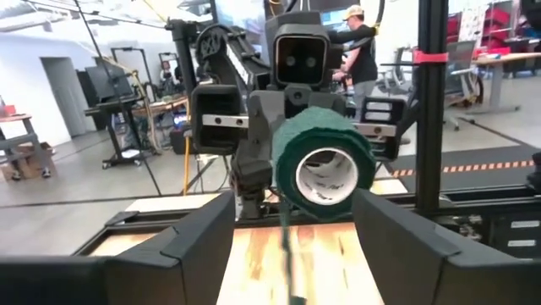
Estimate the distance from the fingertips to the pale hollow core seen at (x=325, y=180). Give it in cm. Around 4.5 centimetres to the pale hollow core seen at (x=325, y=180).
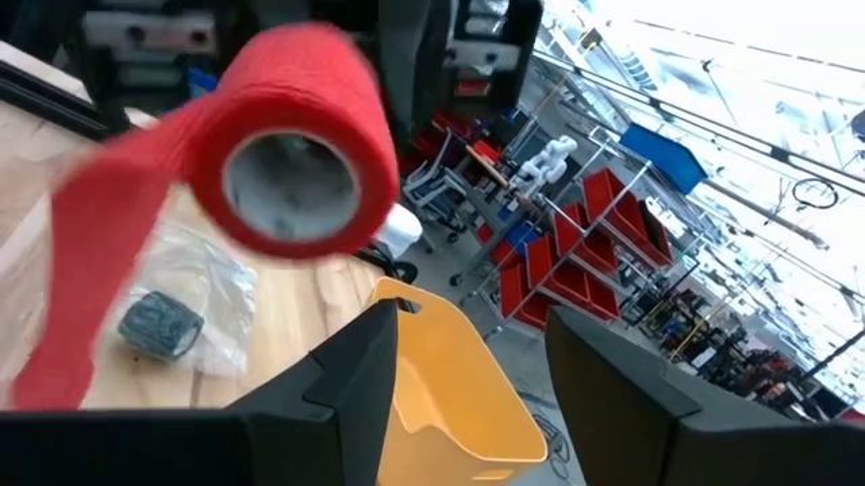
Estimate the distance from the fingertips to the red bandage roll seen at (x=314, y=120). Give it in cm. Around 6.0 centimetres to the red bandage roll seen at (x=314, y=120).
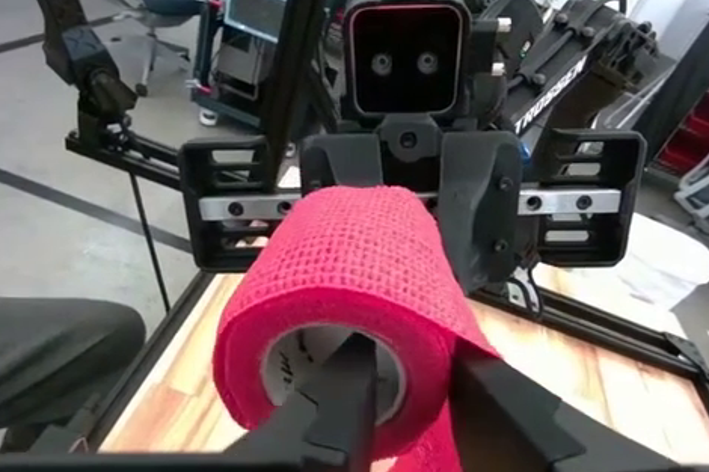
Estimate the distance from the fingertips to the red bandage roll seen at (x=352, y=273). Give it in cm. Around 2.9 centimetres to the red bandage roll seen at (x=352, y=273).
